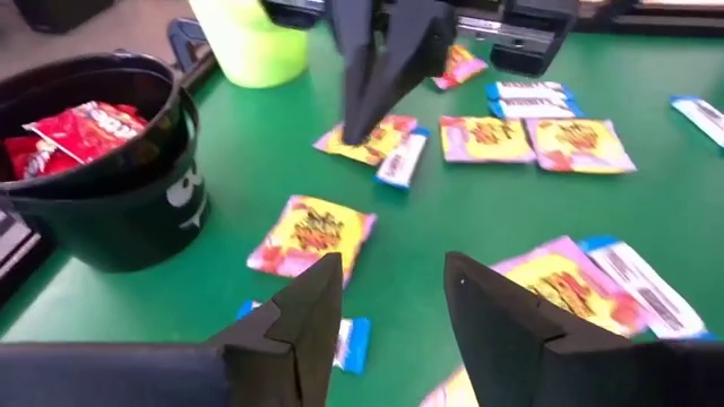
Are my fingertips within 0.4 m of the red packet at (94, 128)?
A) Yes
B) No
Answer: A
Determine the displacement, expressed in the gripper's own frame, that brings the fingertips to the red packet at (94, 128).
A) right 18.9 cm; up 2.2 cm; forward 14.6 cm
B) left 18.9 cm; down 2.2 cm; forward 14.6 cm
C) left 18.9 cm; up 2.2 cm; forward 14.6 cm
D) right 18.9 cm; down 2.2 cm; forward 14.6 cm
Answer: C
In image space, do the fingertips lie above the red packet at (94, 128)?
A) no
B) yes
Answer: A
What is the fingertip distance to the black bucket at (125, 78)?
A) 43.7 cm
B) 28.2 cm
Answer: B
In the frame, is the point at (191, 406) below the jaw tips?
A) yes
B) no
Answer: A
